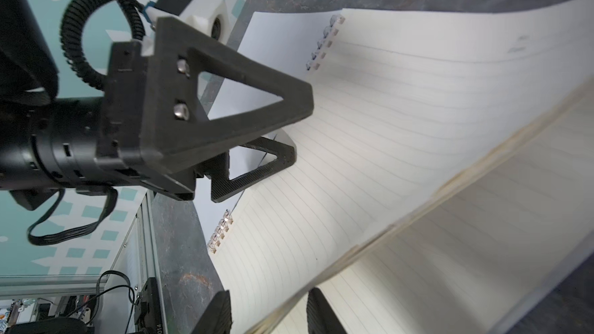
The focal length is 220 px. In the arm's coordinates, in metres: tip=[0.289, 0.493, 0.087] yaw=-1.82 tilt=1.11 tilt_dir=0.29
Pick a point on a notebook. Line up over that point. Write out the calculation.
Notebook: pixel (437, 90)
Going straight down, the gripper lands at: (348, 303)
Offset right in the image ≈ 0.073 m
Offset up in the image ≈ 0.105 m
Image right, in the arm's axes = (cos(yaw), sin(yaw)) = (cos(-1.82), sin(-1.82)) = (-0.247, -0.969)
Image up, in the arm's axes = (-sin(yaw), cos(yaw)) = (0.969, -0.247)
Move = offset right × image right + offset up × image up = 0.073 × (-0.247, -0.969) + 0.105 × (0.969, -0.247) = (0.084, -0.097) m
Target = tip + move = (0.289, 0.493) + (0.084, -0.097) = (0.373, 0.396) m
Length of the move = √(0.084² + (-0.097)²) = 0.128 m
Lined up to begin with (within 0.02 m)? 0.128 ≥ 0.02, so no
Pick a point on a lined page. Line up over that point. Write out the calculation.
Lined page: pixel (421, 302)
Going straight down, the gripper lands at: (348, 303)
Offset right in the image ≈ 0.040 m
Offset up in the image ≈ 0.003 m
Image right, in the arm's axes = (cos(yaw), sin(yaw)) = (cos(-1.82), sin(-1.82)) = (-0.247, -0.969)
Image up, in the arm's axes = (-sin(yaw), cos(yaw)) = (0.969, -0.247)
Move = offset right × image right + offset up × image up = 0.040 × (-0.247, -0.969) + 0.003 × (0.969, -0.247) = (-0.007, -0.040) m
Target = tip + move = (0.289, 0.493) + (-0.007, -0.040) = (0.282, 0.453) m
Length of the move = √((-0.007)² + (-0.040)²) = 0.041 m
Lined up to begin with (within 0.02 m)? 0.041 ≥ 0.02, so no
